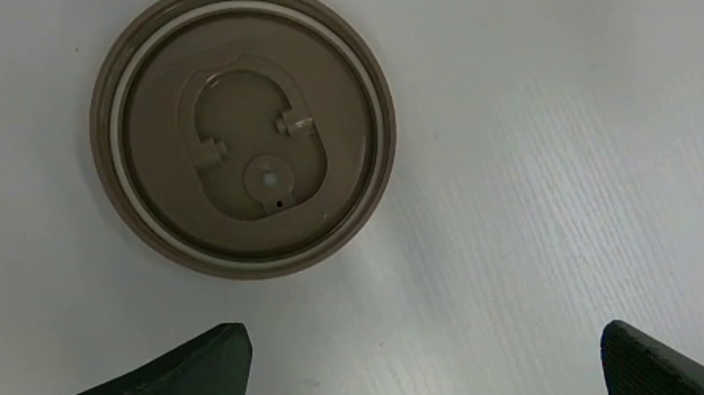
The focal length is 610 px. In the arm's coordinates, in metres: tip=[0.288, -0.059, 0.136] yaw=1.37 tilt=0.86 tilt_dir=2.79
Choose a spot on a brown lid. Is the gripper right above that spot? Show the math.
Brown lid: at (245, 127)
Spot straight below the gripper: (375, 298)
Offset right in the image ≈ -0.054 m
Offset up in the image ≈ 0.072 m
Image right, in the arm's axes = (cos(yaw), sin(yaw)) = (cos(1.37), sin(1.37)) = (0.199, 0.980)
Image up, in the arm's axes = (-sin(yaw), cos(yaw)) = (-0.980, 0.199)
Move = offset right · image right + offset up · image up = -0.054 · (0.199, 0.980) + 0.072 · (-0.980, 0.199) = (-0.081, -0.039) m
Goal = tip + move = (0.288, -0.059) + (-0.081, -0.039) = (0.207, -0.098) m
Distance to move = √((-0.081)² + (-0.039)²) = 0.090 m
Lined up (within 0.02 m)? 0.090 ≥ 0.02, so no
